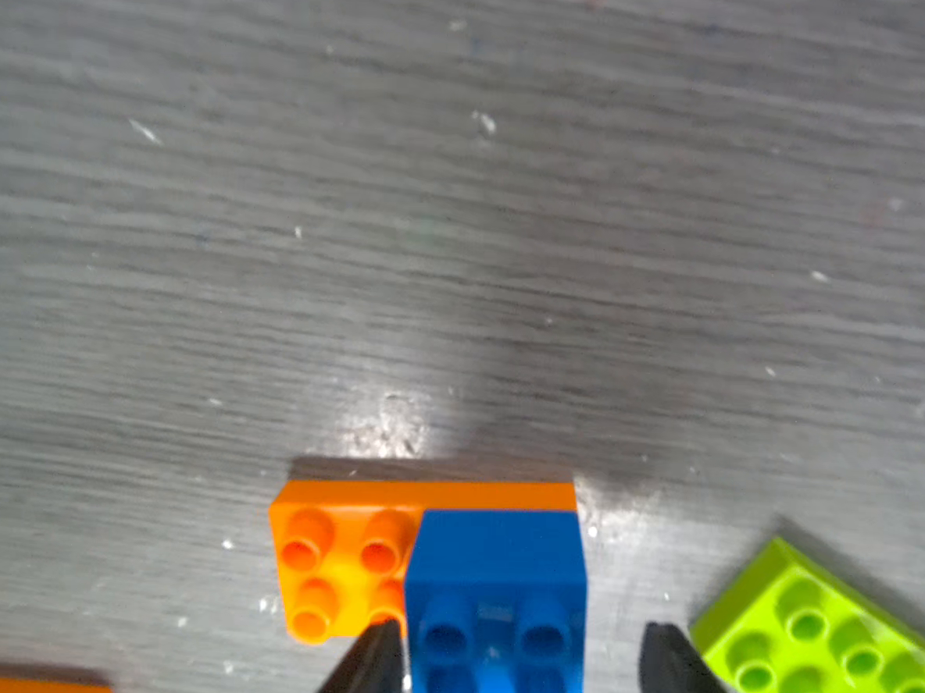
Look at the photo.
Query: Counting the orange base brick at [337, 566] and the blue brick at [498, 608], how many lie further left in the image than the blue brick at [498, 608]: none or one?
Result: one
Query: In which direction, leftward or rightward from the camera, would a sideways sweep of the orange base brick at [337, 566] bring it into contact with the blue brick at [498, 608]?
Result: rightward
